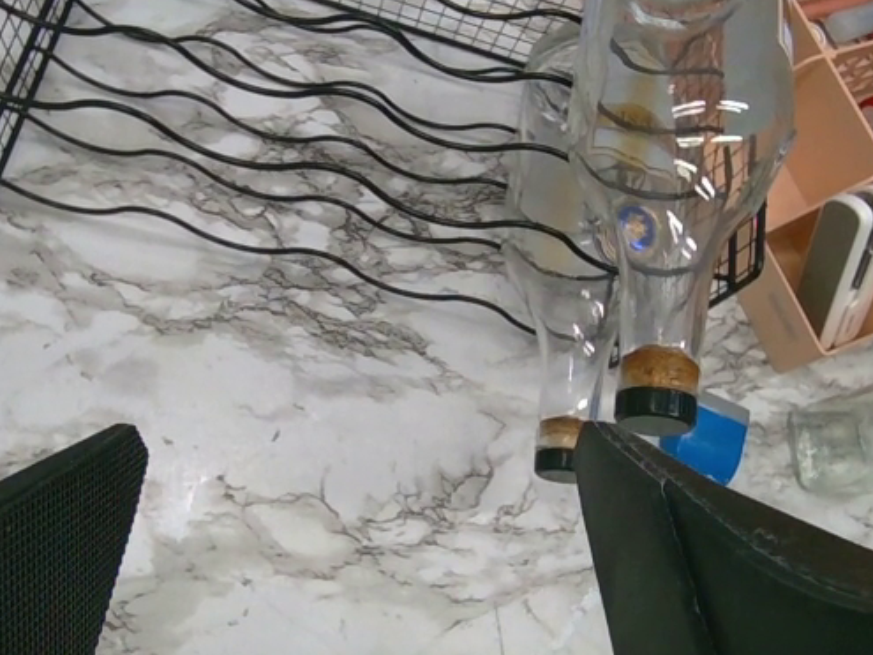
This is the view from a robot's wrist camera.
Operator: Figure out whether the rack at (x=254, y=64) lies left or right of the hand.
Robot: left
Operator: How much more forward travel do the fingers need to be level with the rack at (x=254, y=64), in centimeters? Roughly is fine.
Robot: 35 centimeters
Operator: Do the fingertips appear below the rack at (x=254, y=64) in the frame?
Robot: yes
